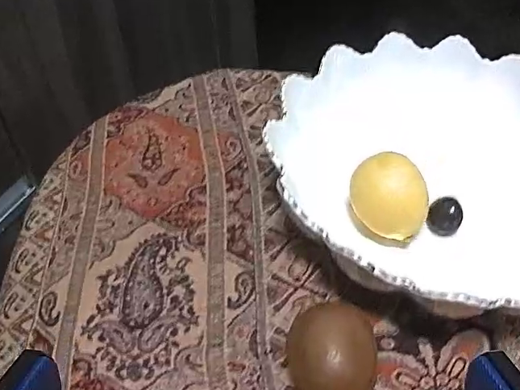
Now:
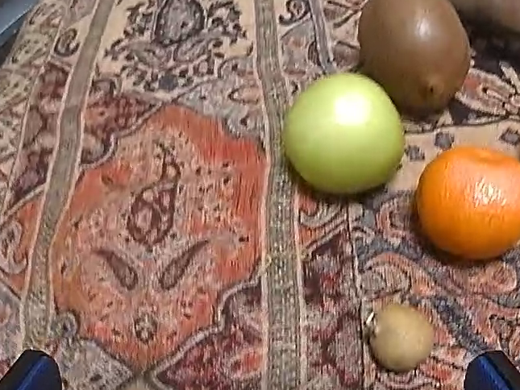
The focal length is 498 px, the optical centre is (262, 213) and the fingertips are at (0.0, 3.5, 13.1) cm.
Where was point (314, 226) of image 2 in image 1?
out of view
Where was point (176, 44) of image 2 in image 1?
[140, 330]
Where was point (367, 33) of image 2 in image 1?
[293, 353]
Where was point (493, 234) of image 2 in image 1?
out of view
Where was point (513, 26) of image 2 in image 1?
[433, 312]
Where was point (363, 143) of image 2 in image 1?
out of view
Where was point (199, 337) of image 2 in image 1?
out of view
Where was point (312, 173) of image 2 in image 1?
out of view
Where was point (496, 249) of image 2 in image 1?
out of view
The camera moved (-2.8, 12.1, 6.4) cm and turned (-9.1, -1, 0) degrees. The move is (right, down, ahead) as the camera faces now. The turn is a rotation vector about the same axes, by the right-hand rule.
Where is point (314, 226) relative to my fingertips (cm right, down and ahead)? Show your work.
Same point in image 1: out of view, so can't triangulate
Depth ≈ 20.1 cm
Right of the camera = (x − centre x) × depth / focal length = (314 − 262) × 20.1 / 498 = 2.1 cm
Down from the camera = (y − centre y) × depth / focal length = (226 − 213) × 20.1 / 498 = 0.5 cm
Offset = (right, down, depth) − fingertips = (2.1, 0.5, 20.1) − (0.0, 3.5, 13.1) = (2.1, -3.0, 7.0) cm
Would the fingertips close on that exact spot? no
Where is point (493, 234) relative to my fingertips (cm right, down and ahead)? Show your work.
Same point in image 1: out of view, so can't triangulate
Depth ≈ 16.4 cm
Right of the camera ≈ 8.3 cm
Down from the camera ≈ 0.8 cm
Offset = (right, down, depth) − fingertips = (8.3, 0.8, 16.4) − (0.0, 3.5, 13.1) = (8.3, -2.7, 3.3) cm
Would the fingertips close on that exact spot? no
